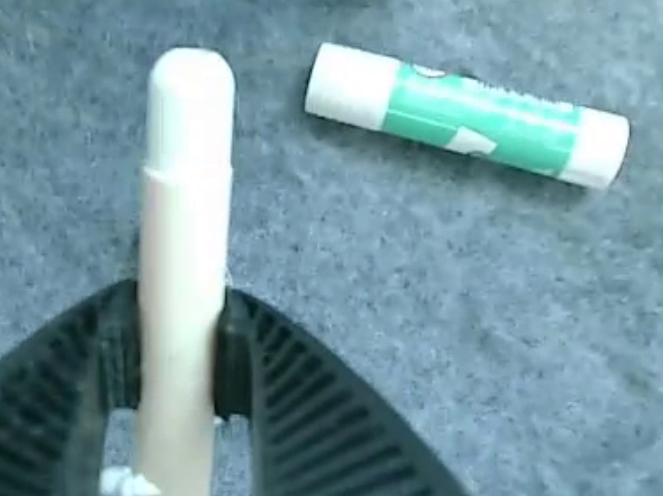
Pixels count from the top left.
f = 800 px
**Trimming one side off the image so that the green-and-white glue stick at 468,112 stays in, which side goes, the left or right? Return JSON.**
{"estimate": "left"}

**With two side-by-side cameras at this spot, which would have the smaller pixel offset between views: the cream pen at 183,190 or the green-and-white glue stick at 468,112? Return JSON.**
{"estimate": "the green-and-white glue stick"}

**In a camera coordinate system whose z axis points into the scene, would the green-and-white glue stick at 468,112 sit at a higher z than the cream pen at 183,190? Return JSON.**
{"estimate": "yes"}

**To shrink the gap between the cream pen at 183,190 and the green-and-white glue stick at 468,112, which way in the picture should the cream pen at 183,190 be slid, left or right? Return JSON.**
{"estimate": "right"}

